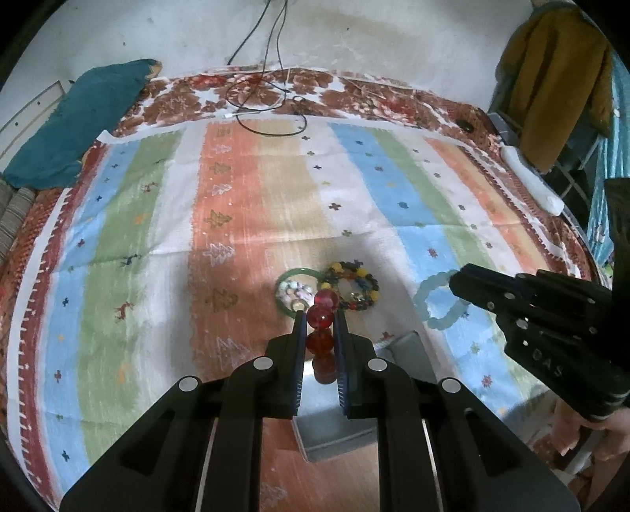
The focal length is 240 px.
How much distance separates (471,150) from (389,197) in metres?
0.66

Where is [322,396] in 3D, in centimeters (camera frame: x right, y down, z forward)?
(0.3, 14.5, 22.8)

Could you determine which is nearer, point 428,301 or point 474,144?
point 428,301

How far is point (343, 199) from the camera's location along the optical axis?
0.41m

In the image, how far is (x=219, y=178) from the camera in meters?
0.39

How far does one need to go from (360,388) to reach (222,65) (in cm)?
101.8

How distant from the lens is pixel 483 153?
784mm

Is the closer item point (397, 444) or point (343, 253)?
point (397, 444)

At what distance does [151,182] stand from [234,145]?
191 millimetres

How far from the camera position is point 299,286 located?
304 mm

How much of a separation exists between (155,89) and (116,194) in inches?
21.52

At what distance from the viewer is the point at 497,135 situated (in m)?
0.83

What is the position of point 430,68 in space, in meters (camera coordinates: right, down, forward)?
(0.504, -0.866, 0.750)

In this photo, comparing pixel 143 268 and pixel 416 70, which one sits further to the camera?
pixel 416 70

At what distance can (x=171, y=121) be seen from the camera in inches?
19.34

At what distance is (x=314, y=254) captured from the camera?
337 millimetres

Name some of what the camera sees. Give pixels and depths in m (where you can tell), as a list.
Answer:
- multicoloured bead bracelet (354, 289)
- striped cloth (252, 189): 0.387 m
- teal cushion (79, 122)
- green bangle (293, 273)
- red bead bracelet (323, 312)

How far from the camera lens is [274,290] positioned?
294mm
